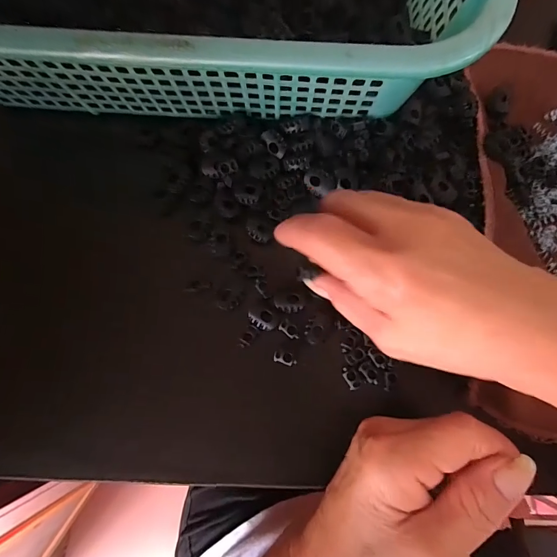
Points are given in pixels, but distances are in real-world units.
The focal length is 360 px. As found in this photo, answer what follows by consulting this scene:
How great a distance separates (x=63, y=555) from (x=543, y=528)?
3.329ft

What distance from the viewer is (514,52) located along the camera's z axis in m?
0.291

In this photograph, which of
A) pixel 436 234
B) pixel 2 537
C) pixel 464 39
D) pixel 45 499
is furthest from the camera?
pixel 45 499

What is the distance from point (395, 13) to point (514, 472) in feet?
0.954

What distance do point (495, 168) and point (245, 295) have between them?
0.201 meters

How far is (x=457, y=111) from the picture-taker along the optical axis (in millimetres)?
272

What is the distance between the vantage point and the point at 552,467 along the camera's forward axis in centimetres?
26.6

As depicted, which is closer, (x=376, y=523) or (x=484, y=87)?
(x=376, y=523)

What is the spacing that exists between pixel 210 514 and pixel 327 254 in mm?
368

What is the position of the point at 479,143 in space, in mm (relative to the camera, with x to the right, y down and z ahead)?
(147, -99, 266)

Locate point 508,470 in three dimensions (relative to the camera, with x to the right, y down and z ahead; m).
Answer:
(0.104, 0.086, 0.163)

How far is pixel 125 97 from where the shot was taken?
0.248 m

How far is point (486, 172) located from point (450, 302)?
0.521ft

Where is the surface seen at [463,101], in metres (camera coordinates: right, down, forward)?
(0.139, -0.133, 0.273)

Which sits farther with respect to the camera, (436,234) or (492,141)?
(492,141)

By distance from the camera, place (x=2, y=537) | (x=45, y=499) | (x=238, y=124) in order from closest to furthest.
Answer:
(x=238, y=124) < (x=2, y=537) < (x=45, y=499)

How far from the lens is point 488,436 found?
0.172m

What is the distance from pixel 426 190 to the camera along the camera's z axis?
10.35 inches

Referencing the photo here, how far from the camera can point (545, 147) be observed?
26.8cm

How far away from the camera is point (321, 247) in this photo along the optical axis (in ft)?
0.543

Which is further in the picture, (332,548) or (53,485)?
(53,485)

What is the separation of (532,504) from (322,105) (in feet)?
3.239

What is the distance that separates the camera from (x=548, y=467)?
0.878 feet
